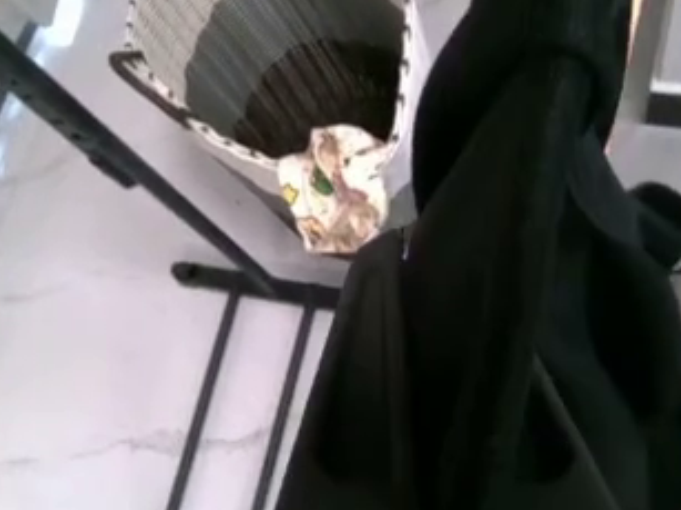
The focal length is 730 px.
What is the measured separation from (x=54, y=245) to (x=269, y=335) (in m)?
0.506

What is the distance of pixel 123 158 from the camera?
31.39 inches

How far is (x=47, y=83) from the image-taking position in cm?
68.5

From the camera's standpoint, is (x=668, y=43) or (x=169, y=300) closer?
(x=668, y=43)

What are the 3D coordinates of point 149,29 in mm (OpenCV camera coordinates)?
(-251, -298, 967)

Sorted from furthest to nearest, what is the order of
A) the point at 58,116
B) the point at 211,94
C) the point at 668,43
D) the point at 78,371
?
1. the point at 78,371
2. the point at 211,94
3. the point at 668,43
4. the point at 58,116

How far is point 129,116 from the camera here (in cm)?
148.5

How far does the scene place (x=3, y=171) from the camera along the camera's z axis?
1520 mm

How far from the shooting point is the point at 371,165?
2.435ft

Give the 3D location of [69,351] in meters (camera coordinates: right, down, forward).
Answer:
(-0.490, 0.176, 1.312)

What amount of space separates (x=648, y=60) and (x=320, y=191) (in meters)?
0.724

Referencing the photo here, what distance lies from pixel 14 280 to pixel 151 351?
14.02 inches

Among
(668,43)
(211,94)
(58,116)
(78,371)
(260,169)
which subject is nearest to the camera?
(58,116)

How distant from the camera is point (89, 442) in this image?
48.50 inches

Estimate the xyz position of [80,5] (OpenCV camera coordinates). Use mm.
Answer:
(-584, -562, 1648)

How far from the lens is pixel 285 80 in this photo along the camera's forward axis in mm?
1252

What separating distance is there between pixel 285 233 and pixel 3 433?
2.030 ft

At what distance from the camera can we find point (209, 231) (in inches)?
38.67

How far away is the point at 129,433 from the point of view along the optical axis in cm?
121.6

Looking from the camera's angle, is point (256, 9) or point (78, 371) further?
point (78, 371)

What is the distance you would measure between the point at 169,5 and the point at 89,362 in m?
0.640

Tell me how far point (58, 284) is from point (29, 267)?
8.4 cm

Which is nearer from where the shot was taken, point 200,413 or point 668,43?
point 668,43
